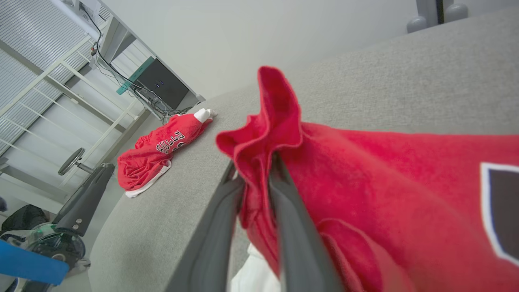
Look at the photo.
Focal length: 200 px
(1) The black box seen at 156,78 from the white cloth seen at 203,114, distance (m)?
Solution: Approx. 1.999 meters.
